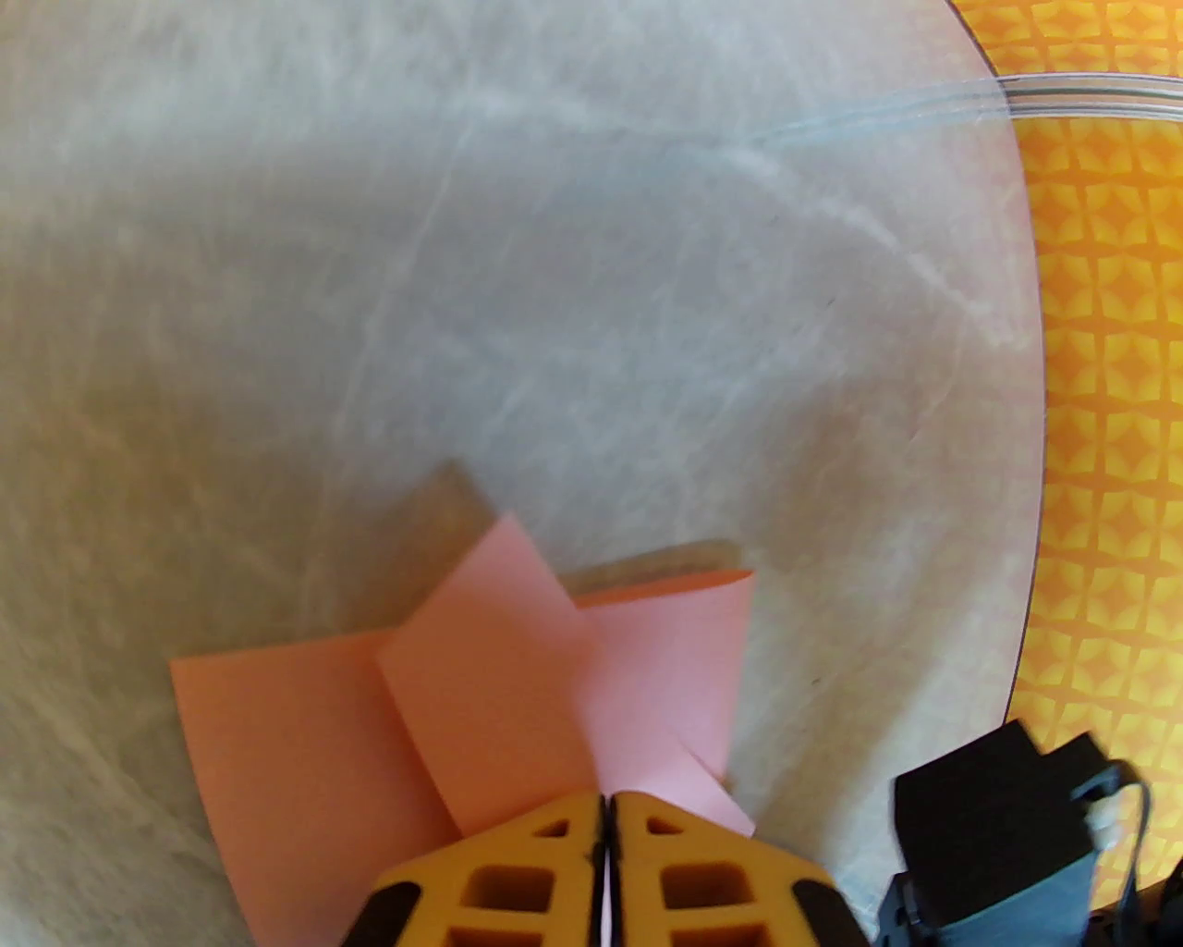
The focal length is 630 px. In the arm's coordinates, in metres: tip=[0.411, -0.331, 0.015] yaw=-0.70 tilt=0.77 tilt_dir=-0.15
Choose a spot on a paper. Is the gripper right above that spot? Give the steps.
Paper: at (515, 708)
Spot straight below the gripper: (553, 781)
Error right in the image: about -0.009 m
Error up in the image: about 0.017 m
Image right, in the arm's axes = (cos(yaw), sin(yaw)) = (cos(-0.70), sin(-0.70)) = (0.765, -0.644)
Image up, in the arm's axes = (-sin(yaw), cos(yaw)) = (0.644, 0.765)
Move = error right * image right + error up * image up = -0.009 * (0.765, -0.644) + 0.017 * (0.644, 0.765) = (0.004, 0.019) m
Target = tip + move = (0.411, -0.331) + (0.004, 0.019) = (0.415, -0.312) m
Length of the move = sqrt(0.004^2 + 0.019^2) = 0.019 m
Lined up (within 0.02 m)? 0.019 < 0.02, so yes
